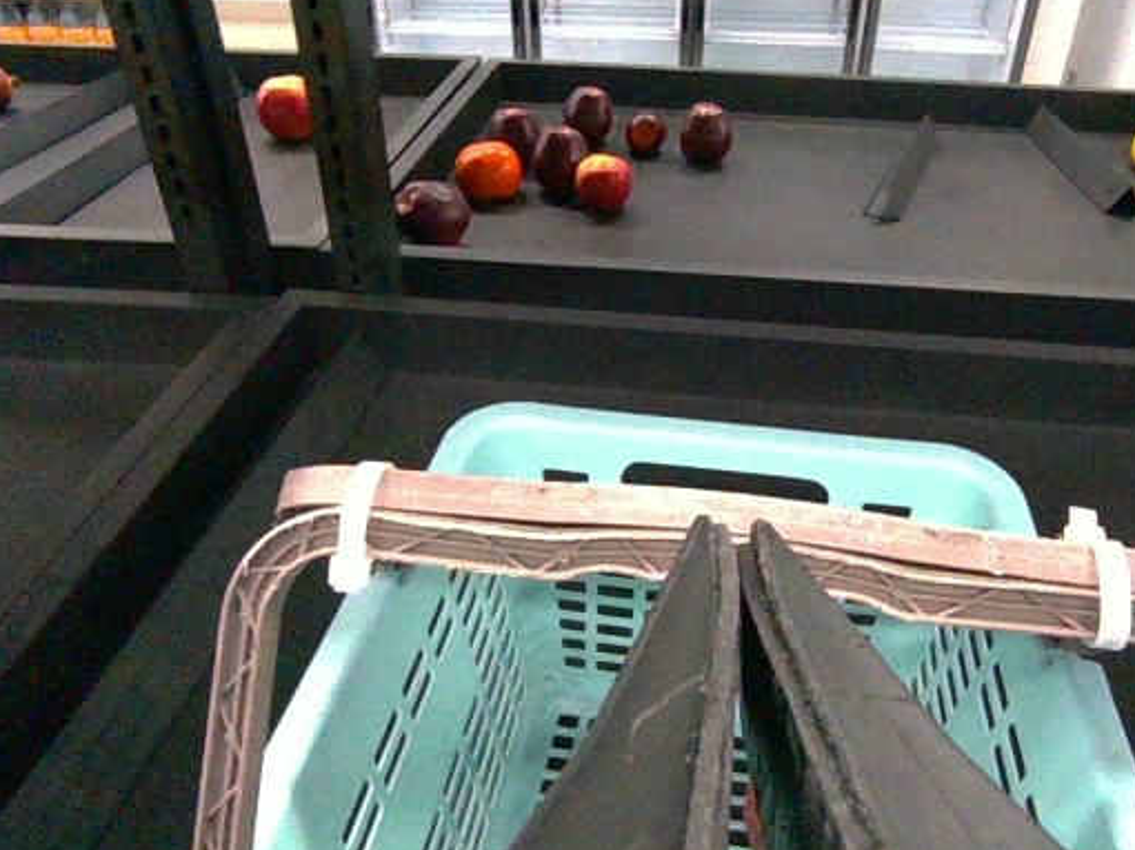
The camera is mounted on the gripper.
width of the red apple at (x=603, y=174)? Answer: Around 7.2 cm, I'd say.
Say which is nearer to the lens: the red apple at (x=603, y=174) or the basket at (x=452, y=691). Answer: The basket, by the look of it.
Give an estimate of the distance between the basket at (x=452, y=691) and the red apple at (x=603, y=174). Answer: Somewhere around 83.2 cm.
